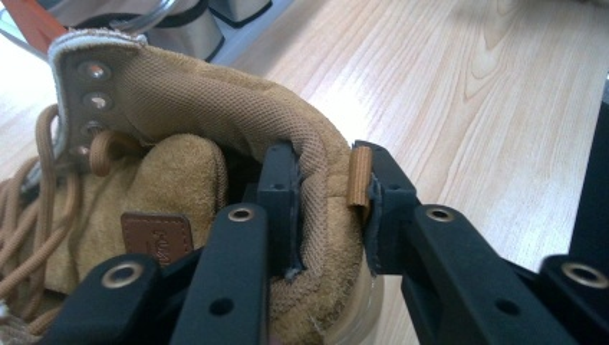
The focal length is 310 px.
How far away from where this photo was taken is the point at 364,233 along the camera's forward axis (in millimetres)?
90

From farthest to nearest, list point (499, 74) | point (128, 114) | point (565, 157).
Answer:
point (499, 74)
point (565, 157)
point (128, 114)

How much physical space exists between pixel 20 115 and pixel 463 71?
0.403m

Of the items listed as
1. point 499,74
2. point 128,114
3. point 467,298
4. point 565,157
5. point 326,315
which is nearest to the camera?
point 467,298

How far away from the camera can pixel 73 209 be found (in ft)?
0.424

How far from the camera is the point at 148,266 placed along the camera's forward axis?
60 millimetres

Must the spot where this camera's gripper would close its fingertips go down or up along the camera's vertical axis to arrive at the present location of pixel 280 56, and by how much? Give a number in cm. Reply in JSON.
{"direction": "up", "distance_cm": 10.7}

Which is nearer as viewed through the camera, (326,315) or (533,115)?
(326,315)

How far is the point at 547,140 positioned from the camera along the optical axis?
0.825 feet

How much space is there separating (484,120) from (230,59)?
0.235 m

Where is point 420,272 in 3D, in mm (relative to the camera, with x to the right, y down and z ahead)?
(27, 23, 73)

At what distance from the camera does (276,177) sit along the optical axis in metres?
0.085

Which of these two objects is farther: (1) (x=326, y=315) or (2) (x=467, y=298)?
(1) (x=326, y=315)

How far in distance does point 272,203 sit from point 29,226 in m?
0.118

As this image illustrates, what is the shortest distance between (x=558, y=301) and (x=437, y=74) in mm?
268

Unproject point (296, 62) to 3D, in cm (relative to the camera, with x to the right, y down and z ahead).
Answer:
(-0.7, -10.5, 29.8)

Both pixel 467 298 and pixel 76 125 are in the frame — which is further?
pixel 76 125

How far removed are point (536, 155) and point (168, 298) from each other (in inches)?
11.10

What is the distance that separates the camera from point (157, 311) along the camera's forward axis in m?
0.059

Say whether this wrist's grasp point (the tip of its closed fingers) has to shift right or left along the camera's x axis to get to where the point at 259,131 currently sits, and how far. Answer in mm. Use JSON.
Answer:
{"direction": "left", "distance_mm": 19}

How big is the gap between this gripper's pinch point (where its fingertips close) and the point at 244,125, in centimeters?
2.7

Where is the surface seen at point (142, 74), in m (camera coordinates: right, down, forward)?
(-0.047, -0.029, 0.091)

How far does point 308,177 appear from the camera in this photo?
94 mm

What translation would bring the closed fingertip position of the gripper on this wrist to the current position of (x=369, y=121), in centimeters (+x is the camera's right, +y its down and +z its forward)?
(5.1, -3.8, 15.6)

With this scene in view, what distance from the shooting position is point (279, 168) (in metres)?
0.089

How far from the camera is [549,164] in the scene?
0.242 m

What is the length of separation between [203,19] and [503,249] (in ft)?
0.951
